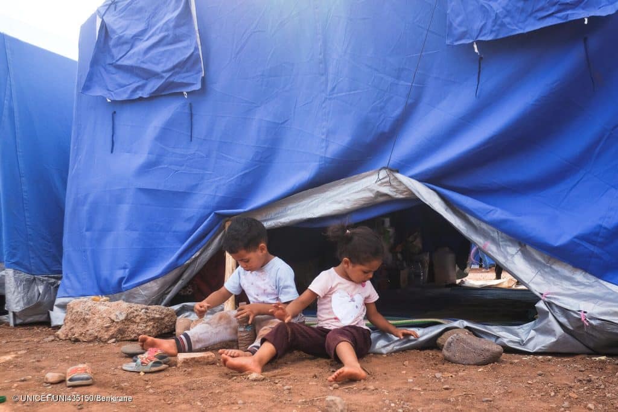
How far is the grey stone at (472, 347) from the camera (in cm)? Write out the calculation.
Endpoints: (443, 345), (501, 356)
Physical size ~ 27.2 cm
Size in pixels = sqrt((501 - 443)**2 + (356 - 345)**2) = 59 px
Focal length ~ 540 px
Depth = focal length * physical size / size in pixels = 540 * 27.2 / 59 = 248.9 cm
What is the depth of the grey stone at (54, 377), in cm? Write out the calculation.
Endpoints: (44, 378), (65, 378)
Physical size ~ 8.8 cm
Size in pixels = 65 - 44 = 21 px
Depth = focal length * physical size / size in pixels = 540 * 8.8 / 21 = 226.3 cm
